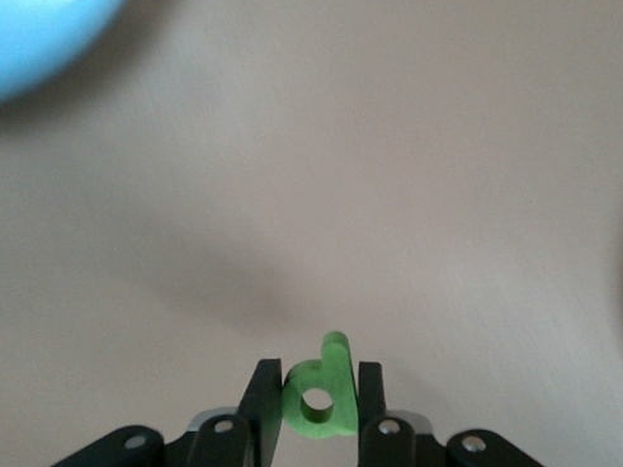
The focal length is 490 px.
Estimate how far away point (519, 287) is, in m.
0.23
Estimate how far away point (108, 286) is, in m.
0.22
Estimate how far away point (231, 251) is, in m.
0.22
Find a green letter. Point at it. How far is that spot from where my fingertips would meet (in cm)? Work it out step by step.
Where the fingertips would meet: at (318, 408), depth ~ 16.4 cm
Green letter: at (335, 383), depth ~ 14.9 cm
Forward = object depth - fingertip depth = 14.9 - 16.4 = -1.5 cm
Right of the fingertips ~ 0.6 cm
Down from the fingertips ~ -1.3 cm
Total distance = sqrt(forward**2 + right**2 + down**2) = sqrt((-1.5)**2 + 0.6**2 + (-1.3)**2) = 2.1 cm
